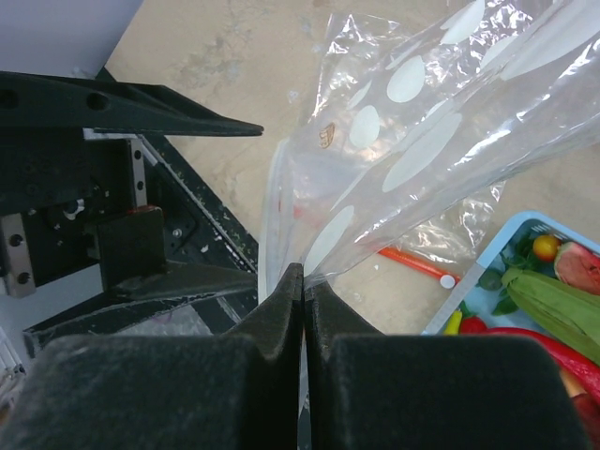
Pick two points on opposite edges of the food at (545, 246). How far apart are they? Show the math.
Real span ≈ 2.4 cm
Edges: (541, 260), (549, 235)
Span in pixels = sqrt((549 - 541)^2 + (260 - 235)^2) = 26 px
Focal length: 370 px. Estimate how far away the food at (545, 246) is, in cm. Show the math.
Distance from the camera = focal length * real span / span in pixels = 370 * 2.4 / 26 = 34.2 cm
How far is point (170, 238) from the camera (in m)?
0.568
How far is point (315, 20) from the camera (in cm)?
48.6
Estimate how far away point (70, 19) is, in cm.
59.2
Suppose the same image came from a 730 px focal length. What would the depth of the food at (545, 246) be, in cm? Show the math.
Distance from the camera = focal length * real span / span in pixels = 730 * 2.4 / 26 = 67.4 cm
